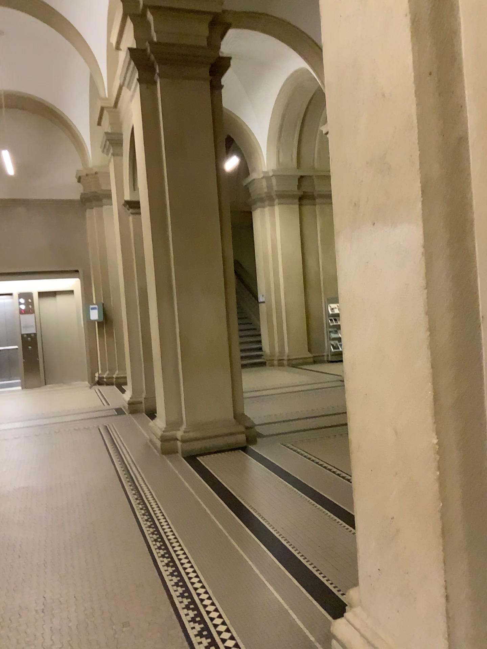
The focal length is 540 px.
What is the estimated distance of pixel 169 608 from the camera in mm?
2693

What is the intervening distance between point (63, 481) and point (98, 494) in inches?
21.6

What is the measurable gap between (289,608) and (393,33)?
2.49 m

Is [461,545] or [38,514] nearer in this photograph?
[461,545]

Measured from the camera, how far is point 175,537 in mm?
3510

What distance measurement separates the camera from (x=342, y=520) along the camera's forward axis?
363 cm

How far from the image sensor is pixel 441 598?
5.50ft

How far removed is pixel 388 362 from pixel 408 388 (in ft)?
0.42

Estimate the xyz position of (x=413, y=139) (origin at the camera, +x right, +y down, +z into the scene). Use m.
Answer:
(0.51, -0.53, 1.60)

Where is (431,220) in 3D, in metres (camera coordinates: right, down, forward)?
(0.57, -0.29, 1.62)

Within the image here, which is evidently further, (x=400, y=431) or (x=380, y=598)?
(x=380, y=598)

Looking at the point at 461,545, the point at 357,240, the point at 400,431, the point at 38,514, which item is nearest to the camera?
the point at 461,545

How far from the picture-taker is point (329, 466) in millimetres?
4715

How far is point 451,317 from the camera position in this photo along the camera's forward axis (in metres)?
1.61

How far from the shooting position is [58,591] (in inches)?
115

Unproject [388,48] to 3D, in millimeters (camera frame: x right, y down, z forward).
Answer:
(454, -840, 1682)

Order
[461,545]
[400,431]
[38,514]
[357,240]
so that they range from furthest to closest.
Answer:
[38,514]
[357,240]
[400,431]
[461,545]

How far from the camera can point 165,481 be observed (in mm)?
4645

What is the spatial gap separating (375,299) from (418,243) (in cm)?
29

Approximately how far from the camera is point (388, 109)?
170 cm

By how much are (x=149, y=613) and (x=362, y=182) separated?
7.42 feet

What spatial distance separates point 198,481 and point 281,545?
1453 millimetres

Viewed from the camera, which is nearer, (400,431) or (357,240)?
(400,431)
